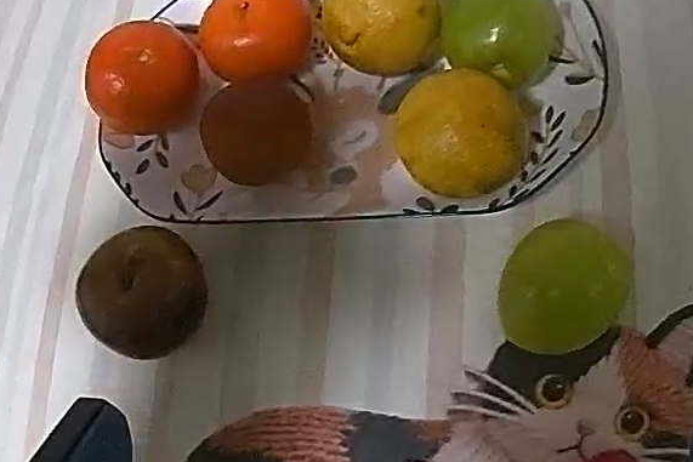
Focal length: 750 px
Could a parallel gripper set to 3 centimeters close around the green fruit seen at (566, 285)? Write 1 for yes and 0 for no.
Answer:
0
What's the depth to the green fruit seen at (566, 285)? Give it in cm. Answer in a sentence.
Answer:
From the viewpoint of this photo, the green fruit seen at (566, 285) is 30.2 centimeters away.
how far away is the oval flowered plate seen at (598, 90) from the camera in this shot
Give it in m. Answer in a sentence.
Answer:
From where the picture was taken, the oval flowered plate seen at (598, 90) is about 0.350 meters away.
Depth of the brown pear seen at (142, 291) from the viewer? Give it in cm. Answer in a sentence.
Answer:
Seen from the camera, the brown pear seen at (142, 291) lies at a depth of 32.8 centimeters.
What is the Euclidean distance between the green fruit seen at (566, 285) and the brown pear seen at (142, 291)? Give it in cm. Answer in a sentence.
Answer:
The actual distance between the green fruit seen at (566, 285) and the brown pear seen at (142, 291) is close to 18.8 centimeters.
